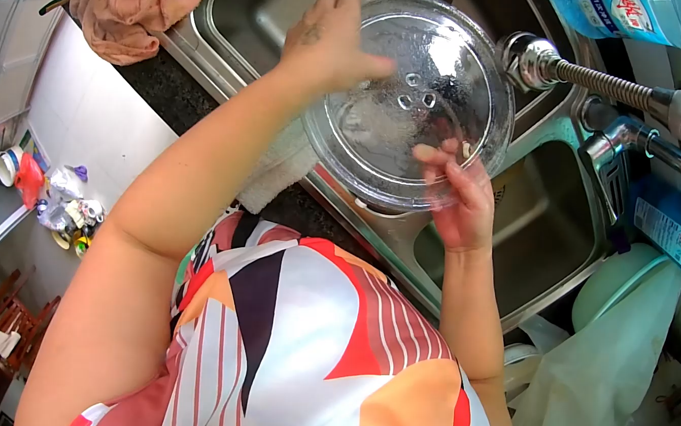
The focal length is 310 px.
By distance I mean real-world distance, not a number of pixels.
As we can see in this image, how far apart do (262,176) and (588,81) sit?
35.5 centimetres

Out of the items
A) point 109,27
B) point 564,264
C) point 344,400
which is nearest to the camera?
point 344,400

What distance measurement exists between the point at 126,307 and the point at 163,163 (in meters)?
0.115

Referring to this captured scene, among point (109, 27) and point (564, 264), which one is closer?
point (109, 27)

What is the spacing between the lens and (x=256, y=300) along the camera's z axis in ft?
0.588

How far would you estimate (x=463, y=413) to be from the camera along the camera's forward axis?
0.191 metres

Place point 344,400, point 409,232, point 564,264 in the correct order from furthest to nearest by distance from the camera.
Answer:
1. point 564,264
2. point 409,232
3. point 344,400

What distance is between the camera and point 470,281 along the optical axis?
336 millimetres

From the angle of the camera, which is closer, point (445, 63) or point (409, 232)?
point (445, 63)

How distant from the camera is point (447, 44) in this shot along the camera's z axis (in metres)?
0.295

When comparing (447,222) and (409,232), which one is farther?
(409,232)

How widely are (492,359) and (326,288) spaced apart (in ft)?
0.854

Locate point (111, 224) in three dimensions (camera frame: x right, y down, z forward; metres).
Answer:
(-0.189, 0.011, 0.208)

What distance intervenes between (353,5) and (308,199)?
9.40 inches

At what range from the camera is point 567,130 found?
0.337 meters

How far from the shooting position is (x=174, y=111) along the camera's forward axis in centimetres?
33.5

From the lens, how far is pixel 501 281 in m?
0.587

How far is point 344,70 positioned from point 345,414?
0.247 meters

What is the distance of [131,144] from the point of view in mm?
1258

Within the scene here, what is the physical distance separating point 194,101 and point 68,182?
1.613 meters

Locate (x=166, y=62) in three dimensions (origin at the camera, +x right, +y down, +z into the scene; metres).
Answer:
(-0.207, -0.180, 0.298)

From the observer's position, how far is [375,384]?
0.171 meters

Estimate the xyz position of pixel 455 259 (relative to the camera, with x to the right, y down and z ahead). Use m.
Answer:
(0.135, 0.055, 0.348)
